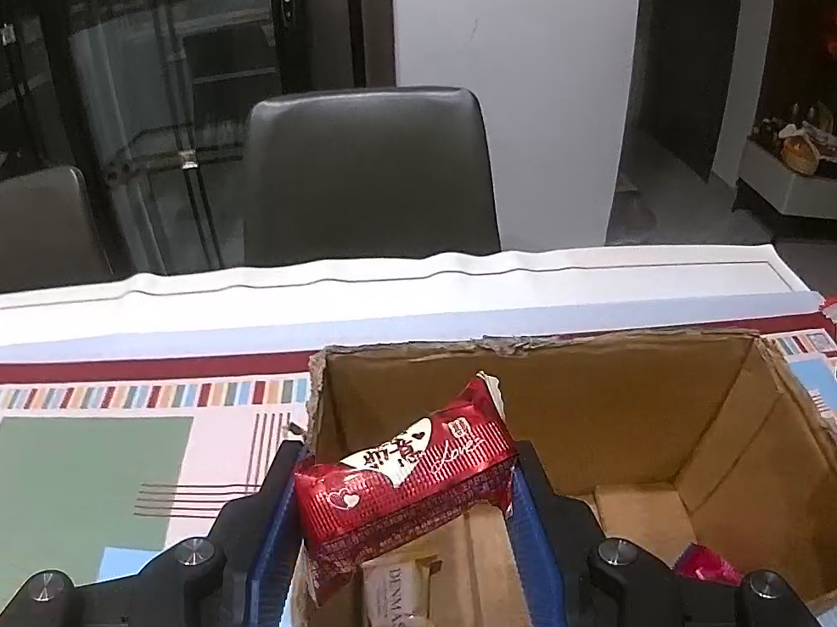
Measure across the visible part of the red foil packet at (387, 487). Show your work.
Real size ≈ 4.7 cm
Edge pixels: (302, 525), (510, 434)
Size in pixels = √((510 - 302)² + (525 - 434)²) = 227 px
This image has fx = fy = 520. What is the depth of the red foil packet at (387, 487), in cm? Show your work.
Distance = focal length · real size / size in pixels = 520 · 4.7 / 227 = 10.8 cm
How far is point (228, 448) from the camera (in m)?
0.371
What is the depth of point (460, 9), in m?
1.006
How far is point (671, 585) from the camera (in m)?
0.065
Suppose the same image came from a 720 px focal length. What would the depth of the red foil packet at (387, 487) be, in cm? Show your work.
Distance = focal length · real size / size in pixels = 720 · 4.7 / 227 = 14.9 cm
